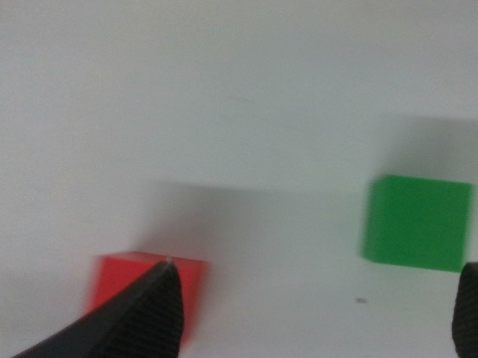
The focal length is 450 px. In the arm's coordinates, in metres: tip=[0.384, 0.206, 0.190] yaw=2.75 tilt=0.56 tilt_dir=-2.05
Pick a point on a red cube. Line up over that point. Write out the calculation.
Red cube: at (122, 267)
Spot straight below the gripper: (287, 286)
Gap right in the image: about -0.089 m
Gap up in the image: about 0.011 m
Image right, in the arm's axes = (cos(yaw), sin(yaw)) = (cos(2.75), sin(2.75)) = (-0.924, 0.382)
Image up, in the arm's axes = (-sin(yaw), cos(yaw)) = (-0.382, -0.924)
Move = gap right * image right + gap up * image up = -0.089 * (-0.924, 0.382) + 0.011 * (-0.382, -0.924) = (0.078, -0.044) m
New position = tip + move = (0.384, 0.206) + (0.078, -0.044) = (0.462, 0.162) m
Length of the move = sqrt(0.078^2 + (-0.044)^2) = 0.090 m
Already lined up (within 0.02 m)? 0.090 >= 0.02, so no
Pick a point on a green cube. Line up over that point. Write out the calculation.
Green cube: at (416, 230)
Spot straight below the gripper: (287, 286)
Gap right in the image: about 0.067 m
Gap up in the image: about 0.031 m
Image right, in the arm's axes = (cos(yaw), sin(yaw)) = (cos(2.75), sin(2.75)) = (-0.924, 0.382)
Image up, in the arm's axes = (-sin(yaw), cos(yaw)) = (-0.382, -0.924)
Move = gap right * image right + gap up * image up = 0.067 * (-0.924, 0.382) + 0.031 * (-0.382, -0.924) = (-0.074, -0.003) m
New position = tip + move = (0.384, 0.206) + (-0.074, -0.003) = (0.310, 0.203) m
Length of the move = sqrt((-0.074)^2 + (-0.003)^2) = 0.074 m
Already lined up (within 0.02 m)? 0.074 >= 0.02, so no
